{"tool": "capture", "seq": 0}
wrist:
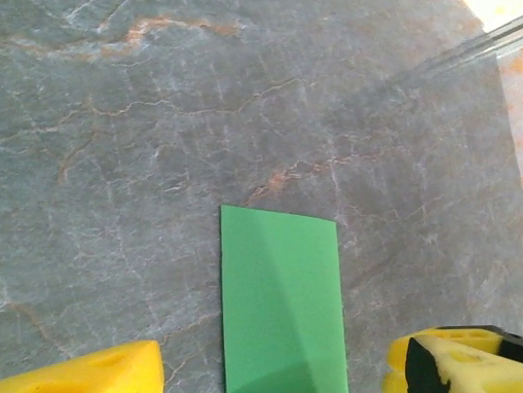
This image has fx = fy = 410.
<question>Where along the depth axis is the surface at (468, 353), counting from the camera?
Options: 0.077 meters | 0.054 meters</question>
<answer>0.077 meters</answer>
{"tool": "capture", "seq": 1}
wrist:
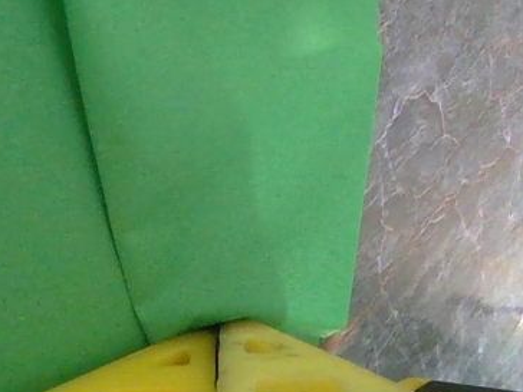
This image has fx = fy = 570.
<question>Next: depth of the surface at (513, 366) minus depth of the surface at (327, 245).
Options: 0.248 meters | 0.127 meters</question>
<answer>0.127 meters</answer>
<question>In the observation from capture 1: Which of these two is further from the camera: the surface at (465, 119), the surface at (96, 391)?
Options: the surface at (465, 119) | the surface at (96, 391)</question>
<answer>the surface at (465, 119)</answer>
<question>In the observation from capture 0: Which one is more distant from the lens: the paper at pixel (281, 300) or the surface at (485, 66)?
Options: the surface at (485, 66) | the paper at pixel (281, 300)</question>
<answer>the surface at (485, 66)</answer>
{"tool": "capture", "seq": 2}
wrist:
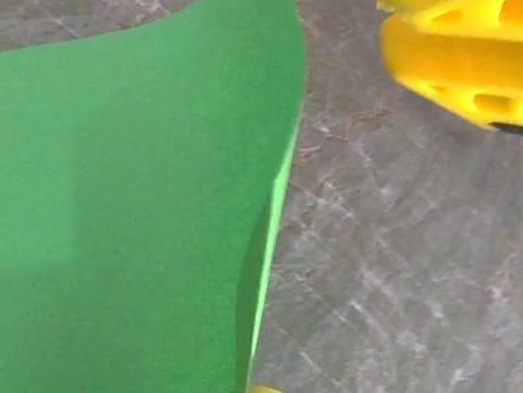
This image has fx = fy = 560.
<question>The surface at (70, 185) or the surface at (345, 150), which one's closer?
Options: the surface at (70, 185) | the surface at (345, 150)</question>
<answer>the surface at (70, 185)</answer>
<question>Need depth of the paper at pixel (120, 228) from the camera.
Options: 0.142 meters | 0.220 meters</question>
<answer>0.142 meters</answer>
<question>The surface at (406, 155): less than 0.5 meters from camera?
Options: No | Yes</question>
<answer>Yes</answer>
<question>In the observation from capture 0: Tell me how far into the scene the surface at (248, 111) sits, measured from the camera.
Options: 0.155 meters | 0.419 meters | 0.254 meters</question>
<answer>0.254 meters</answer>
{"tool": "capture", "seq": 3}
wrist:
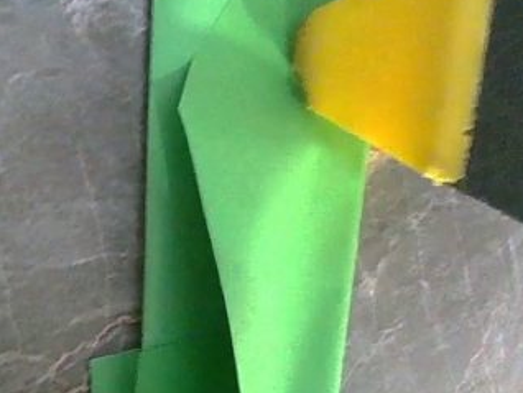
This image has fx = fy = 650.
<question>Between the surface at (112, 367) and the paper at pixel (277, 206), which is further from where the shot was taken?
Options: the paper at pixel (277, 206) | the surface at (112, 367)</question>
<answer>the paper at pixel (277, 206)</answer>
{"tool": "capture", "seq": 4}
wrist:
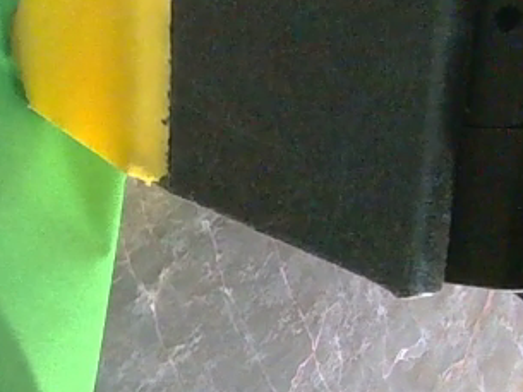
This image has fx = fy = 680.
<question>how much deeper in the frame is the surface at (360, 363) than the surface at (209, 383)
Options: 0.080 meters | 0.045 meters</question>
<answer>0.045 meters</answer>
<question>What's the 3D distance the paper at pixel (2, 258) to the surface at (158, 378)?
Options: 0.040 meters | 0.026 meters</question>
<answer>0.040 meters</answer>
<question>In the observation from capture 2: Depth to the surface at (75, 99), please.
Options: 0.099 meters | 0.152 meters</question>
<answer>0.152 meters</answer>
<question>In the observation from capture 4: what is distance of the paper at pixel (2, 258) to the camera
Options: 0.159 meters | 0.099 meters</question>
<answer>0.099 meters</answer>
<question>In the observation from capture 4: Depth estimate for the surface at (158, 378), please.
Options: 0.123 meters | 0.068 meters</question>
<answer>0.123 meters</answer>
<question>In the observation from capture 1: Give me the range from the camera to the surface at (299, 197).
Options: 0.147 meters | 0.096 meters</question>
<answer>0.096 meters</answer>
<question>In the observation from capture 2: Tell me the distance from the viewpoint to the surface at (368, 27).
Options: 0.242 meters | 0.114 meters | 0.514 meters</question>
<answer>0.242 meters</answer>
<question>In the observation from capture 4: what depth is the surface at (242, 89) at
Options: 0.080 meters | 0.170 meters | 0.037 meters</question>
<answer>0.080 meters</answer>
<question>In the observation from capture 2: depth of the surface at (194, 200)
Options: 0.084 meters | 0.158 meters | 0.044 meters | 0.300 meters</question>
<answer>0.158 meters</answer>
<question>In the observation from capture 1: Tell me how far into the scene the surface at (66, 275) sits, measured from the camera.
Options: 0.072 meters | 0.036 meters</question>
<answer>0.072 meters</answer>
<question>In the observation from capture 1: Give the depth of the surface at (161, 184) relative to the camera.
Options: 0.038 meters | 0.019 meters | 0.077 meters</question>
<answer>0.077 meters</answer>
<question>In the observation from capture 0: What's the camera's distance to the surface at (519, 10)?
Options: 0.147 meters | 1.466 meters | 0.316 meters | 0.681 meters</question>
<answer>0.681 meters</answer>
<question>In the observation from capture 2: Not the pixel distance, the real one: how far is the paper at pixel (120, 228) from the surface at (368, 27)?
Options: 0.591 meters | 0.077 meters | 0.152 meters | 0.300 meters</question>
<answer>0.152 meters</answer>
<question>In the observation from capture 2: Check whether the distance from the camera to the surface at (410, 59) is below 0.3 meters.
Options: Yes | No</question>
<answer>Yes</answer>
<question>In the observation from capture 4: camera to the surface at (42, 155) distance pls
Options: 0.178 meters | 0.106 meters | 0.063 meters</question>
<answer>0.106 meters</answer>
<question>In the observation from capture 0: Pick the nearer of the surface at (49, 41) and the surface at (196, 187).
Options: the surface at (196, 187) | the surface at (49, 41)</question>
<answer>the surface at (49, 41)</answer>
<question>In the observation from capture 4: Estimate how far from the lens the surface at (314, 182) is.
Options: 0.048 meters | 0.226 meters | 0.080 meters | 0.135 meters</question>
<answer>0.080 meters</answer>
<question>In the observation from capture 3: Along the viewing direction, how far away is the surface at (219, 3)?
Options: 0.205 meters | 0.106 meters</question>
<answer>0.106 meters</answer>
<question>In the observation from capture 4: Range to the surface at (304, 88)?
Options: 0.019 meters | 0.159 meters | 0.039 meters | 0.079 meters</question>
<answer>0.079 meters</answer>
